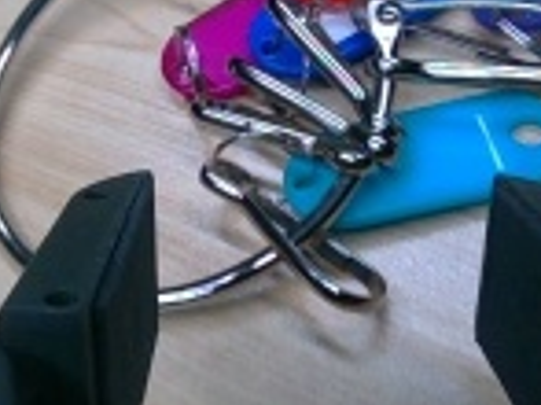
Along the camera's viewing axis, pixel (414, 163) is 135 millimetres out.
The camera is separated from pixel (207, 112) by 147 millimetres.
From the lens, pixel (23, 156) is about 160 millimetres away.
